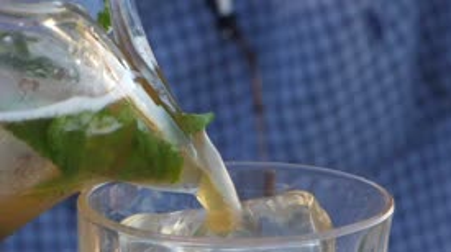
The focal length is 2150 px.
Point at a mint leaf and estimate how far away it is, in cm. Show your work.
Pixel: (104, 146)
Edges: (5, 126), (182, 161)
Span in pixels = sqrt((182 - 5)**2 + (161 - 126)**2) = 180 px
Physical span ~ 4.5 cm
Depth = focal length * physical span / span in pixels = 2150 * 4.5 / 180 = 53.8 cm
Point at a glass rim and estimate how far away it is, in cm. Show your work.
Pixel: (245, 241)
Edges: (84, 218), (392, 208)
Span in pixels = sqrt((392 - 84)**2 + (218 - 208)**2) = 308 px
Physical span ~ 7.9 cm
Depth = focal length * physical span / span in pixels = 2150 * 7.9 / 308 = 55.1 cm
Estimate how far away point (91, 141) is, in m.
0.538
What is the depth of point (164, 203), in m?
0.566
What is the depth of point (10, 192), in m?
0.551
